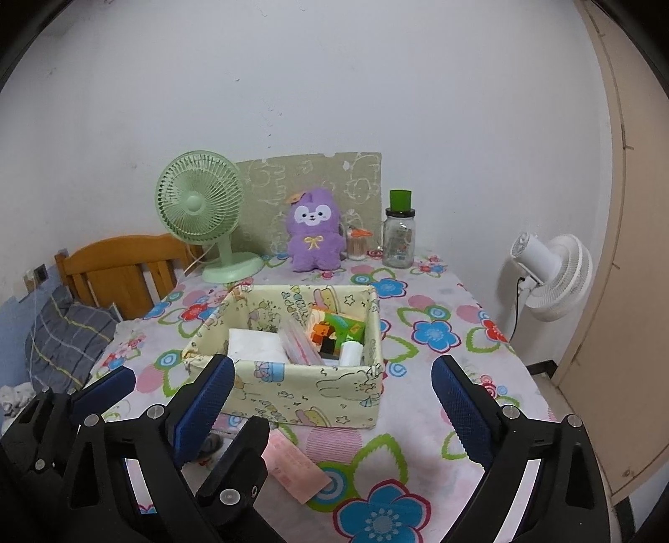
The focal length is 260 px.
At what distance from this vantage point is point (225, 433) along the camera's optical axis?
0.25 m

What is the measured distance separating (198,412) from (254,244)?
0.74 m

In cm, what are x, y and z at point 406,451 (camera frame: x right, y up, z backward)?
(7.8, -17.3, -22.2)

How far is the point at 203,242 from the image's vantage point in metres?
0.55

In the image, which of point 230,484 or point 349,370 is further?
point 349,370

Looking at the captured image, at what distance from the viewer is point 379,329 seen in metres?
0.26

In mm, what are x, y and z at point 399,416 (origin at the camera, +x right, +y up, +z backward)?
(78, -151, -265)

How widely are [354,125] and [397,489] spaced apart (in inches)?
29.87

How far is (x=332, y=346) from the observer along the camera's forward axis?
1.079 feet

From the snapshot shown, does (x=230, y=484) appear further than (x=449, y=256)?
No

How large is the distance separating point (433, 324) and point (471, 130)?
1.979 feet

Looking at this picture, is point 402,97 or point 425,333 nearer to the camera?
point 425,333

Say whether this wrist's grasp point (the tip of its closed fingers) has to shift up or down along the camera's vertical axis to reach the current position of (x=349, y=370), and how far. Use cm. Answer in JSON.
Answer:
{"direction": "down", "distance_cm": 3.4}

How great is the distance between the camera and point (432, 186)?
672 millimetres

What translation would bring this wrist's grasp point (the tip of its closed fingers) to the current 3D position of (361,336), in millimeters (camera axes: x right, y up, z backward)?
(36, -30, -205)

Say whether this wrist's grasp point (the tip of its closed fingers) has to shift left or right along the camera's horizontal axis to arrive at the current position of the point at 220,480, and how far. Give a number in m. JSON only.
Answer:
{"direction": "left", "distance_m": 0.039}

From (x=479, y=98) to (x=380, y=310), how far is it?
70.9cm

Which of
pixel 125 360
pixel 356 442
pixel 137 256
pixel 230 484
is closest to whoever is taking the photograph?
pixel 230 484

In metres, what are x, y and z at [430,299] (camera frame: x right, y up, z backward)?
(0.197, -0.026, -0.492)

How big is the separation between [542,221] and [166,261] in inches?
53.16

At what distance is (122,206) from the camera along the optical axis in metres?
0.68

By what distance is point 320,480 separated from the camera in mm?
195

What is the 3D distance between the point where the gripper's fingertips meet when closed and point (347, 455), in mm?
169

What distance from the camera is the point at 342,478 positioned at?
0.661 ft

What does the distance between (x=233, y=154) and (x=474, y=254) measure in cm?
81.5

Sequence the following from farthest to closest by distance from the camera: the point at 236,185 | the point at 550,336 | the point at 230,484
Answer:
the point at 550,336 > the point at 236,185 > the point at 230,484

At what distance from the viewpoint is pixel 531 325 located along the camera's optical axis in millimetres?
905
